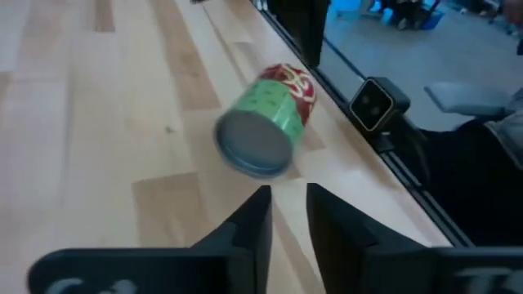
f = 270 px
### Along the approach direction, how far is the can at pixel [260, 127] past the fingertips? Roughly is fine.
9 centimeters.

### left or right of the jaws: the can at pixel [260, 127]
Left.

